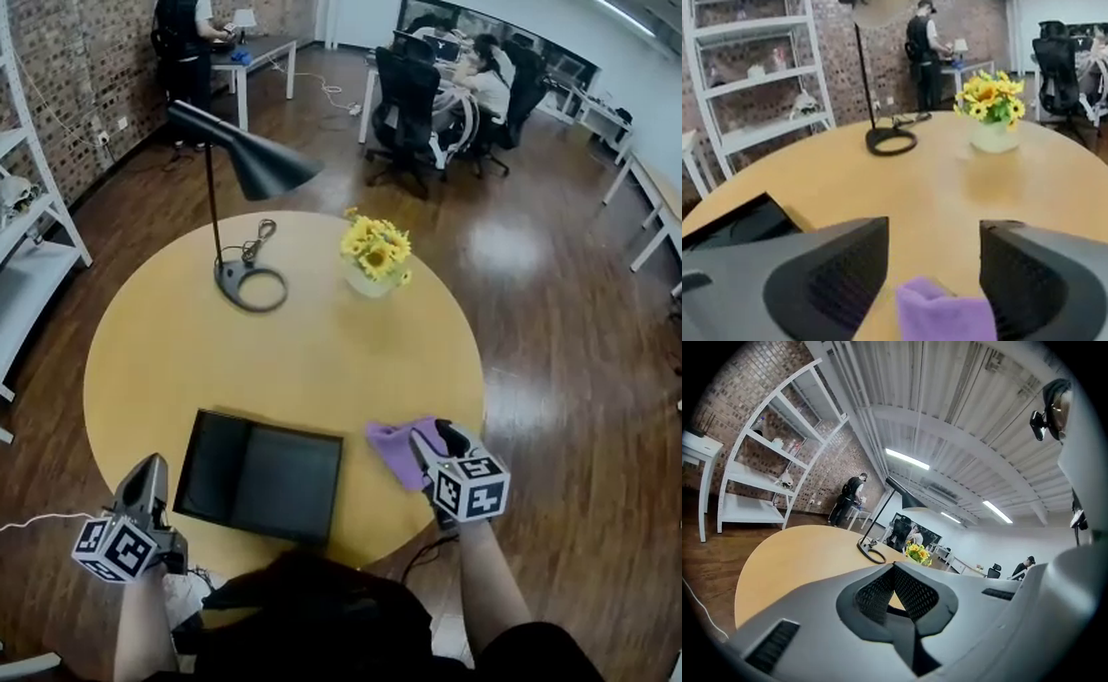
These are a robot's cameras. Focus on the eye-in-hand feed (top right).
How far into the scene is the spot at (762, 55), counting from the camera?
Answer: That's 1.871m.
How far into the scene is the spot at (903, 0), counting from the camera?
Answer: That's 0.409m.
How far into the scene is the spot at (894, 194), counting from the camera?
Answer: That's 0.424m.
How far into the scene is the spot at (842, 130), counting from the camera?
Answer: That's 0.831m.
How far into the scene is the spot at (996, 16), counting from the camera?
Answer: That's 3.980m.
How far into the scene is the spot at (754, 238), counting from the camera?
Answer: That's 0.360m.
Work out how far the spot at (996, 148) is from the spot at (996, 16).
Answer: Estimated: 5.494m.
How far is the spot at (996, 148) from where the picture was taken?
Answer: Maybe 0.464m.
